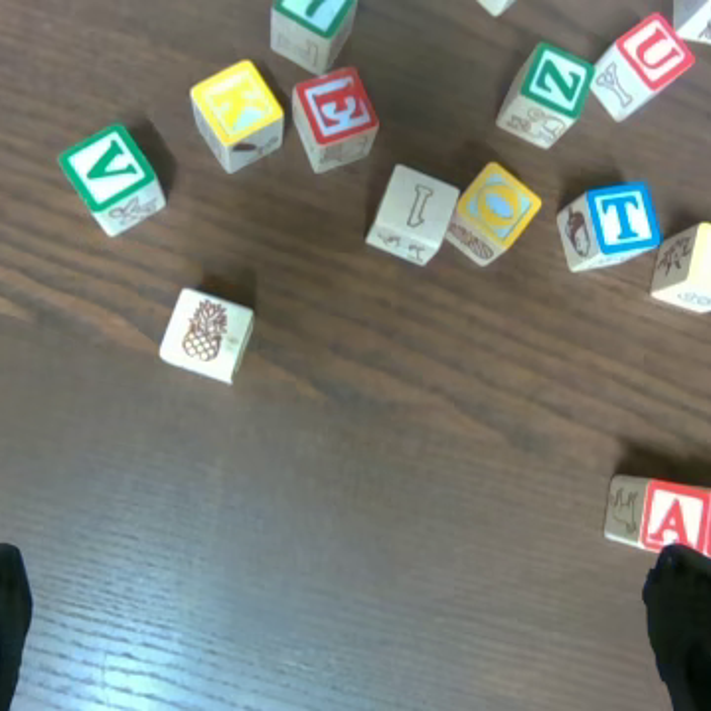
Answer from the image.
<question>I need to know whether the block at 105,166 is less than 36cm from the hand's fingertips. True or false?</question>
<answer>True.</answer>
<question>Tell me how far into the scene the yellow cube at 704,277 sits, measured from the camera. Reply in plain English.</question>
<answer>Estimated at 28.6cm.</answer>
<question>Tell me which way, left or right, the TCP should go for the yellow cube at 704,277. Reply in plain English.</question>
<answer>right</answer>
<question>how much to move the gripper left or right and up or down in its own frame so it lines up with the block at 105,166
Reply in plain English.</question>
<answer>Move the gripper 9.2cm to the left and 2.7cm up.</answer>
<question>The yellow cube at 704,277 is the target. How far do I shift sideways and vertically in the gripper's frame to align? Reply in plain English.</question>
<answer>It's 16.6cm to the right and 2.2cm down.</answer>
